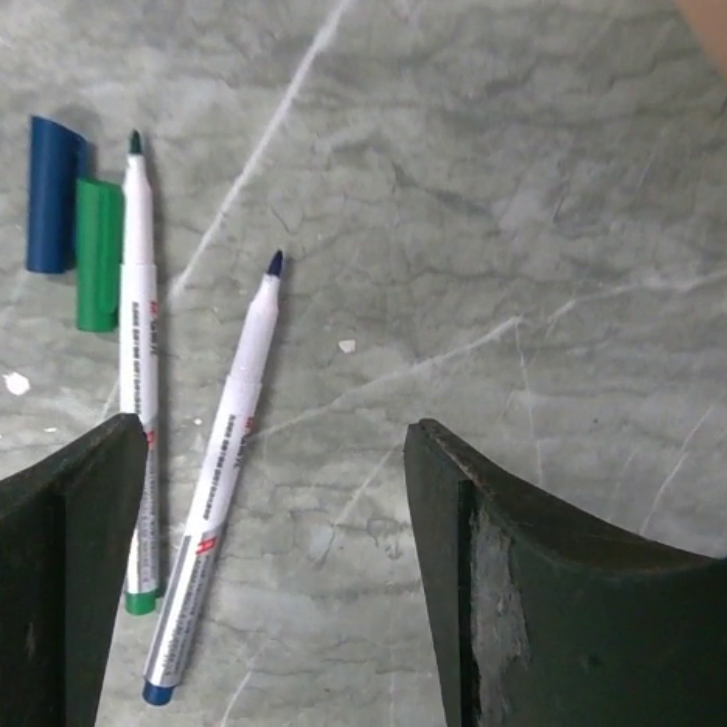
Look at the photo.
If I nudge the green cap at <97, 194> horizontally to increase its separation from the gripper, does it move right or left? Answer in JSON.
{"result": "left"}
Which side edge, left or right, could the blue cap at <61, 148> reach with the shorter sideways trip? Answer in JSON.
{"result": "left"}
To come at the blue cap at <61, 148> from its side facing away from the gripper, should you approach it from its right or left, in the camera's view? Answer in JSON.
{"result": "left"}
